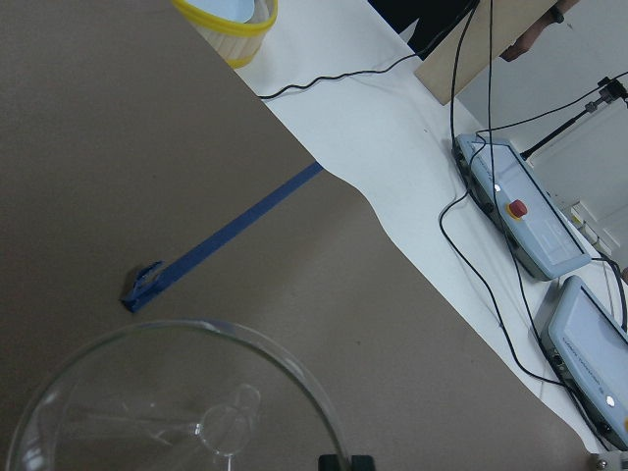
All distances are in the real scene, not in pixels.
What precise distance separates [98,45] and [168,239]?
165 millimetres

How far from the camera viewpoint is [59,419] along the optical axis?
0.676 ft

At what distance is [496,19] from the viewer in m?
0.799

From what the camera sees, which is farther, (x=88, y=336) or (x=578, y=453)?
(x=578, y=453)

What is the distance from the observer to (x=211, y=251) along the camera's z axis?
29.5 cm

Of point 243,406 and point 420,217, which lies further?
point 420,217

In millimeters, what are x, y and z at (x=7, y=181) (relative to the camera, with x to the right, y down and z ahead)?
(-165, -30, 244)

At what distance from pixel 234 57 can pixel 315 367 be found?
0.402 metres

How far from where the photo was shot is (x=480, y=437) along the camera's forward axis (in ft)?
1.144

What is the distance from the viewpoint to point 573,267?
795mm

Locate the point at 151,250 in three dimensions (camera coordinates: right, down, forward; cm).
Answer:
(-9.7, 0.8, 27.2)

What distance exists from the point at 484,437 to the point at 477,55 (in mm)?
708

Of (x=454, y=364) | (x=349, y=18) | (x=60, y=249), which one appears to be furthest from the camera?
(x=349, y=18)

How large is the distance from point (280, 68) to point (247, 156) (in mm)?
302

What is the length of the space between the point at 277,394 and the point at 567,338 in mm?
575

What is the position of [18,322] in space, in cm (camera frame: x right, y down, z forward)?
(-13.9, 4.0, 21.3)

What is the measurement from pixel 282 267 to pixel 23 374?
0.166 meters

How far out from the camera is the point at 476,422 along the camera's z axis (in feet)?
1.164

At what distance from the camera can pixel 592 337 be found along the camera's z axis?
2.367 feet

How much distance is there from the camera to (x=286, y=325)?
298mm

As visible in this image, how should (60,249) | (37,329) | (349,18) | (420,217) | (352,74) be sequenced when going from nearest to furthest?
(37,329), (60,249), (420,217), (352,74), (349,18)

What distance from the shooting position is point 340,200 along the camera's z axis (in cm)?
40.1
